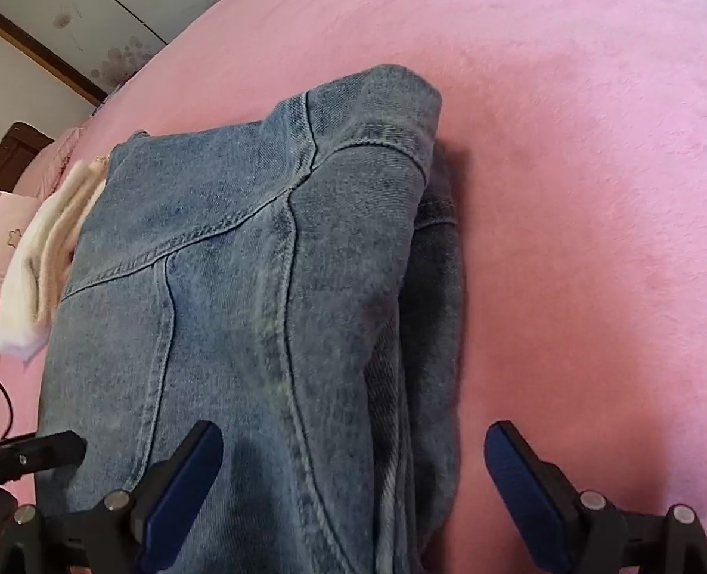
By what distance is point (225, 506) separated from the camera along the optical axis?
0.104 metres

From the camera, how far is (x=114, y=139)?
0.642 metres

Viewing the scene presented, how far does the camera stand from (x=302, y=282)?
10.1 centimetres

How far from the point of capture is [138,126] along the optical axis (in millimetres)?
536

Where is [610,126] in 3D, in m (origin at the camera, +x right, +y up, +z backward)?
(0.107, 0.072, -0.116)

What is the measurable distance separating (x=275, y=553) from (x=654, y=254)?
157 millimetres

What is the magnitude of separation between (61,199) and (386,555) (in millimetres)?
552

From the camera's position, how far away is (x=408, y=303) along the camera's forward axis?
0.394 feet

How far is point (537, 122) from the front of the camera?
13.3 cm

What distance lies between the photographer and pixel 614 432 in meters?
0.080

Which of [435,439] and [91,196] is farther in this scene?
[91,196]

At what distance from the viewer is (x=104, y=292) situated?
184 millimetres

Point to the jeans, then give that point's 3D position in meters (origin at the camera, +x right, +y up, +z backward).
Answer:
[263, 330], at (-0.026, -0.012, -0.101)

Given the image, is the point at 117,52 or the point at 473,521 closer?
the point at 473,521

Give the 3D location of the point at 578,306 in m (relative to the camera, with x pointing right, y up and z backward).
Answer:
(0.071, -0.005, -0.100)

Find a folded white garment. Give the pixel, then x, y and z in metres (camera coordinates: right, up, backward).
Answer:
[49, 253], at (-0.392, 0.057, -0.350)

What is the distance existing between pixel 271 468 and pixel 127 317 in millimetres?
122

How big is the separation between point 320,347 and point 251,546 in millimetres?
72

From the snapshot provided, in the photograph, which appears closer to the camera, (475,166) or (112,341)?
(475,166)
